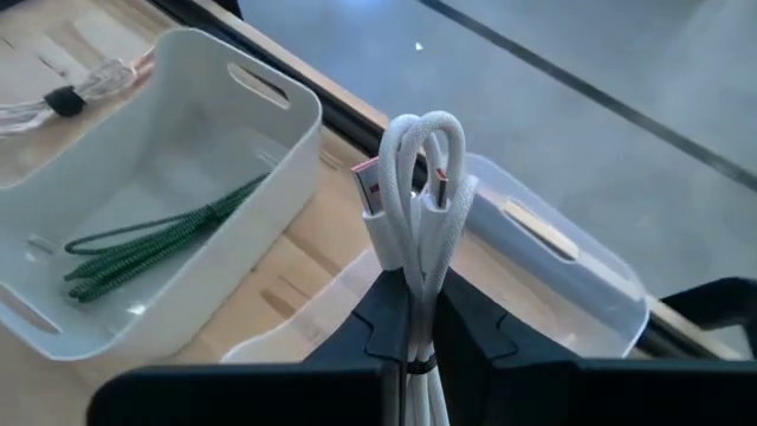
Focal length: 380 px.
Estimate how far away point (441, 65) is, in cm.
163.7
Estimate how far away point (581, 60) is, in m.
1.695
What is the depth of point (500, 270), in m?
0.283
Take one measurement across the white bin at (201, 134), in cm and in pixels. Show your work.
True span ≈ 20.1 cm
Edge pixels: (29, 343), (263, 65)
Apparent span = √((263 - 29)² + (343 - 65)²) = 363 px
